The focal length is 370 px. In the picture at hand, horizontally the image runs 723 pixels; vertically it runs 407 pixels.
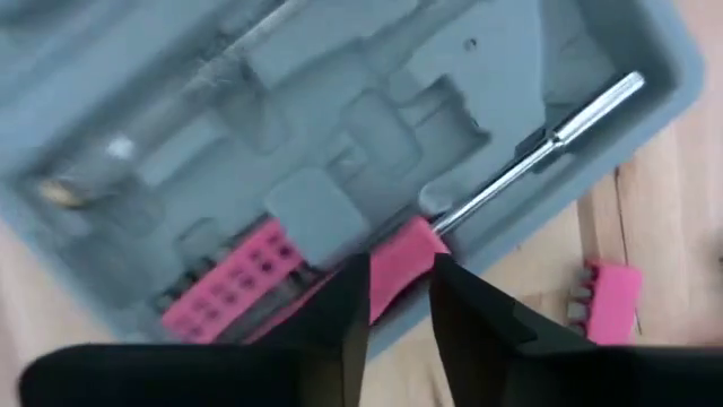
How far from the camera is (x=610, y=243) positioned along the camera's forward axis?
144mm

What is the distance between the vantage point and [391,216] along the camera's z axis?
0.12 m

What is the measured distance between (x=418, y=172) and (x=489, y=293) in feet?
0.18

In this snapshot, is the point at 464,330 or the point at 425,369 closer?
the point at 464,330

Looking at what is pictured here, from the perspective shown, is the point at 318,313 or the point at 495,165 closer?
the point at 318,313

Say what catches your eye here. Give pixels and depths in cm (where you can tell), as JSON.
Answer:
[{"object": "pink handle", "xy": [398, 254]}, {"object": "loose pink bit holder", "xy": [604, 300], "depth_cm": 13.8}]

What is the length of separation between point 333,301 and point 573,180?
0.320 ft

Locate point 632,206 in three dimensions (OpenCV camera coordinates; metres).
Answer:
(0.106, 0.000, 0.144)

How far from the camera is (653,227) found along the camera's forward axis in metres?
0.14

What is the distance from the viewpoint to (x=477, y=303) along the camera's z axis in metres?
0.07

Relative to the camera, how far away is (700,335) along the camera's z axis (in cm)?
15.0

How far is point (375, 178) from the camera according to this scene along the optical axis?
12.2 cm

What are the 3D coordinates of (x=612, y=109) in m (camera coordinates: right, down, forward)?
(0.089, -0.034, 0.129)

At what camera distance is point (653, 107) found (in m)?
0.13

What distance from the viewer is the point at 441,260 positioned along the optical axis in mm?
100

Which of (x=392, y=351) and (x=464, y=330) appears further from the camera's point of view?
(x=392, y=351)

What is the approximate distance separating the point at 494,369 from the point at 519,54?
103 millimetres
